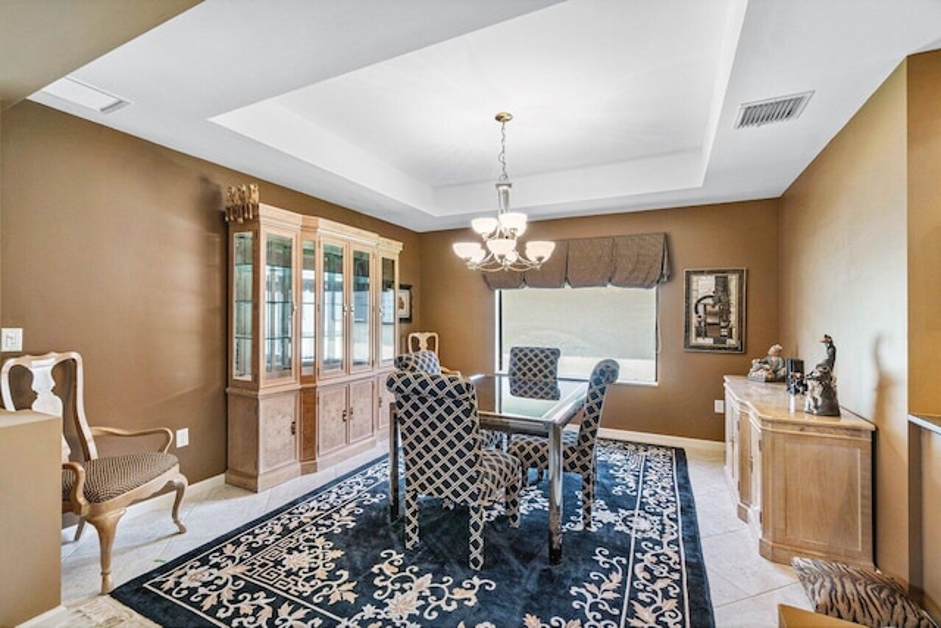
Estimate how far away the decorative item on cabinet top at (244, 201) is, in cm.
321.9
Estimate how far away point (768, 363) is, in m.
3.44
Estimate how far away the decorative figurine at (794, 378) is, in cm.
280.2
